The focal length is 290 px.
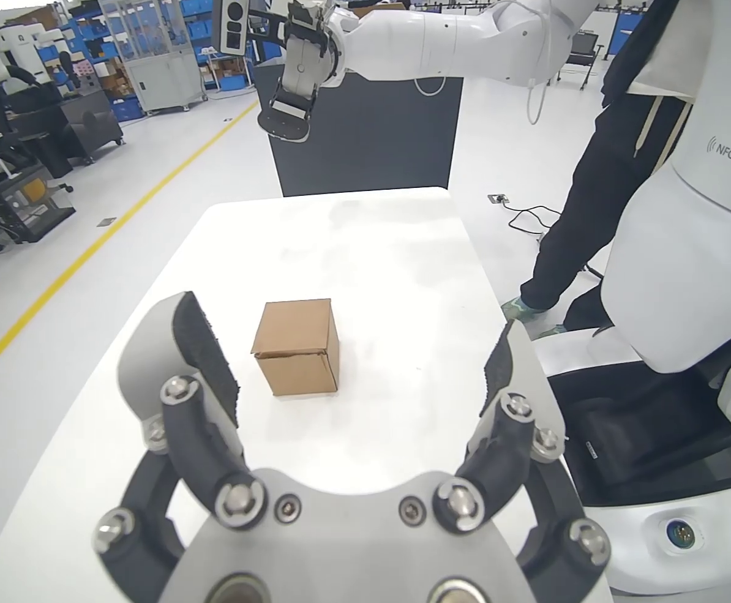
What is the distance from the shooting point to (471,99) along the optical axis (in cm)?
409.0

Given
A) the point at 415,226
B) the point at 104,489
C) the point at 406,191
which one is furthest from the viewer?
the point at 406,191

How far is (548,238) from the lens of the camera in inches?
41.06

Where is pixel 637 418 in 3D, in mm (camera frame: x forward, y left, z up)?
(655, -626, -269)

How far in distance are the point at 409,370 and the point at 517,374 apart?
0.913ft

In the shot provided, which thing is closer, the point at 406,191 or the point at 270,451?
the point at 270,451

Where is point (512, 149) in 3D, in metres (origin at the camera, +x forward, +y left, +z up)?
(2.744, -1.367, 1.422)

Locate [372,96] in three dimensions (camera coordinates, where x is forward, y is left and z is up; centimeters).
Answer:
(104.8, -2.6, 74.4)

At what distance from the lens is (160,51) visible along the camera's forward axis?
431.0 cm

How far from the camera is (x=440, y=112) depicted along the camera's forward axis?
3.585 ft

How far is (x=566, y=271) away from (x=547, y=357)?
46.2 cm

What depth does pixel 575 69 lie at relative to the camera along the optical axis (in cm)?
491.2

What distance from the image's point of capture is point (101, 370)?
1.270ft

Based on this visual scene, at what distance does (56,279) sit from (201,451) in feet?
8.076

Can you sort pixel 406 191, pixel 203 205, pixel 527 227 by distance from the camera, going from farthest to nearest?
pixel 203 205 → pixel 527 227 → pixel 406 191

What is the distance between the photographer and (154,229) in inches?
77.75

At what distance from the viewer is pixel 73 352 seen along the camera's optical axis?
4.026 feet

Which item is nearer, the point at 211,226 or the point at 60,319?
the point at 211,226

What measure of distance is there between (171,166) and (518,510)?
375.0cm

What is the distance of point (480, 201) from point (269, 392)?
213.1 cm

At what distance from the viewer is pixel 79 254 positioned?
5.945ft

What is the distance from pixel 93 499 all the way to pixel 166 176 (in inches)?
128.64

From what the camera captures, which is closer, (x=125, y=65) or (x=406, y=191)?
(x=406, y=191)
